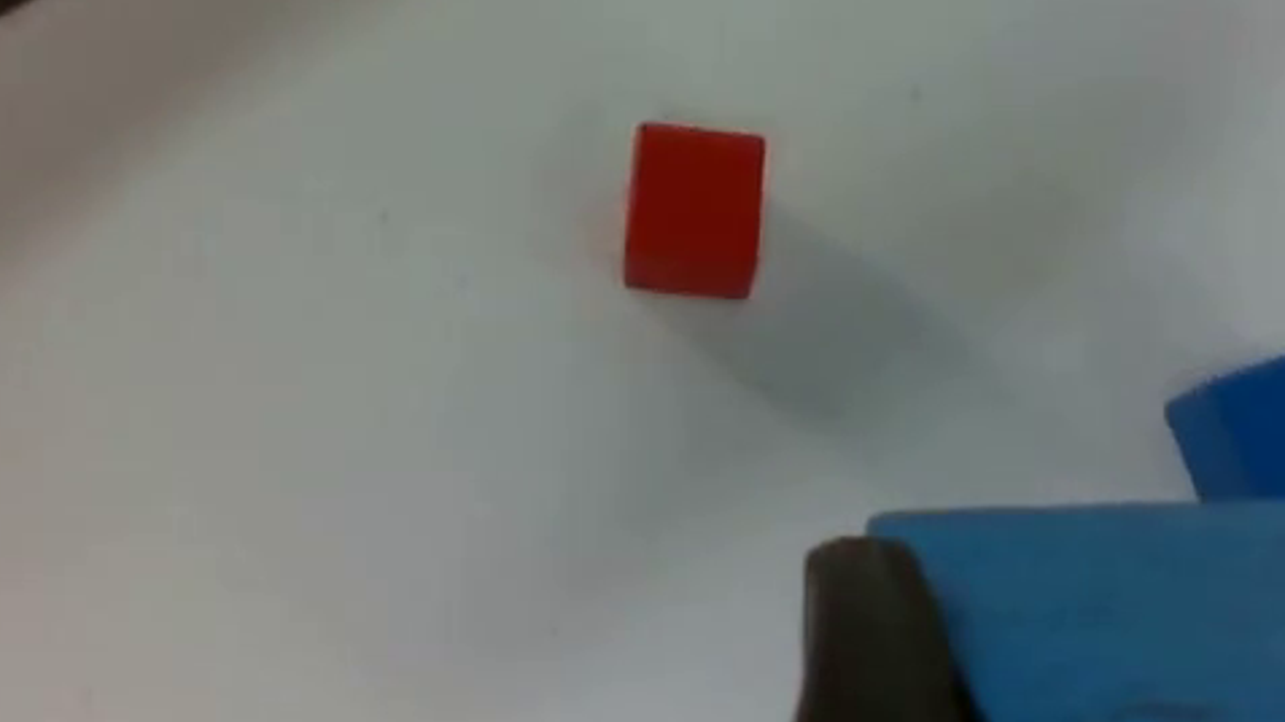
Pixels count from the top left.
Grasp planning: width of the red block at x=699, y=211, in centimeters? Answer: 2.8
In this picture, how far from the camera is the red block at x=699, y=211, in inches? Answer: 13.6
